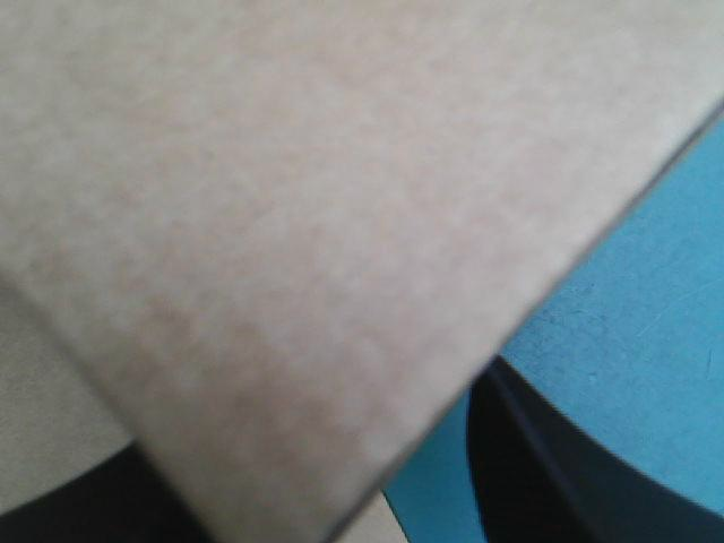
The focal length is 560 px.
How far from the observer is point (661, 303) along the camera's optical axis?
0.242 meters

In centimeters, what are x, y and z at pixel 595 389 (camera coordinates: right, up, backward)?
(9.8, -6.1, -23.6)

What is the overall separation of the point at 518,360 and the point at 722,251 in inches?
3.94

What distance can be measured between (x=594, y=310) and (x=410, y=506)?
11.4 cm

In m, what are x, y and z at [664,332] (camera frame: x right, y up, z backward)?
(0.129, -0.037, -0.239)

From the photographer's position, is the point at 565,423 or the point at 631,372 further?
the point at 631,372

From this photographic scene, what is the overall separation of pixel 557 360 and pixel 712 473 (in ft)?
0.233

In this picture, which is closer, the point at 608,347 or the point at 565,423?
the point at 565,423

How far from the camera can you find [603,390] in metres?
0.236

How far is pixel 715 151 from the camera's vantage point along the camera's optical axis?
0.256m

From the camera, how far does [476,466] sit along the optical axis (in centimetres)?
11.4

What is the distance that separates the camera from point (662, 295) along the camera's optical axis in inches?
9.55

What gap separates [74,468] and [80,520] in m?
0.212

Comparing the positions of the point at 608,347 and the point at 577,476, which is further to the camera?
the point at 608,347

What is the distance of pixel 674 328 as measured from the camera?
0.239 metres

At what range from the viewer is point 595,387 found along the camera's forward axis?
0.237 meters

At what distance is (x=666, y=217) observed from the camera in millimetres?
251

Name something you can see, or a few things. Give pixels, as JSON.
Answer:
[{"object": "box", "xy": [284, 226]}]
